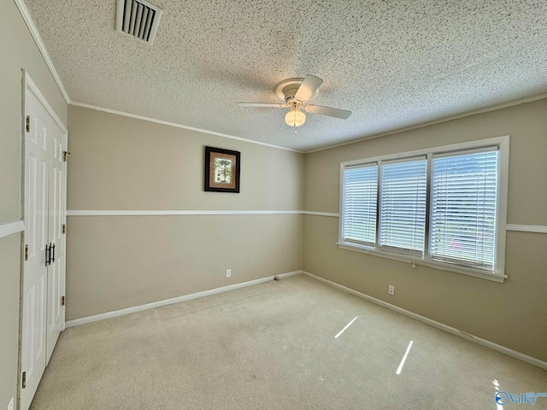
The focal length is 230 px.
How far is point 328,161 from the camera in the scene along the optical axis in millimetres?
4258

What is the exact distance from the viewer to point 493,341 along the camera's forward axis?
2.40 m

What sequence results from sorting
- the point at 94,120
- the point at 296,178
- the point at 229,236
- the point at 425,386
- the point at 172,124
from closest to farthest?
the point at 425,386, the point at 94,120, the point at 172,124, the point at 229,236, the point at 296,178

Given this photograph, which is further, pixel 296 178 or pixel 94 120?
pixel 296 178

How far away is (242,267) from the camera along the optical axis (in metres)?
3.94

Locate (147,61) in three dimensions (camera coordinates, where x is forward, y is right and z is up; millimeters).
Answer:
(1776, -961, 1092)

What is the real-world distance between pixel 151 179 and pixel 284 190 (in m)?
2.28

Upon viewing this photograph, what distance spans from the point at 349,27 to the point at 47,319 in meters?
3.15

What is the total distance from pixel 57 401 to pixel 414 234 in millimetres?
3791

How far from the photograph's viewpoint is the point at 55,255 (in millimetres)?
2152

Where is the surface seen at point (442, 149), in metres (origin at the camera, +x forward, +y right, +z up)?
(2.77, 2.01, 0.67)

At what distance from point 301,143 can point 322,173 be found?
0.73 m

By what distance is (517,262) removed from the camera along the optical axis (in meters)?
2.27

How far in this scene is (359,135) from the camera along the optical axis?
3.52 metres

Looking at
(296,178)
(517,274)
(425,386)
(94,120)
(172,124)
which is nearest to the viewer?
(425,386)

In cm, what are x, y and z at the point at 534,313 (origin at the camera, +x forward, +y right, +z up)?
(218, 244, -102)

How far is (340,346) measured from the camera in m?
2.37

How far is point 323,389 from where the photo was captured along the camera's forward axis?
5.94 ft

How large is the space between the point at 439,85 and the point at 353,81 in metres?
0.76

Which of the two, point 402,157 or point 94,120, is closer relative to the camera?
point 94,120

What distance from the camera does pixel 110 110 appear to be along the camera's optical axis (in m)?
2.77

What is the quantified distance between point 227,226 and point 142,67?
241 cm
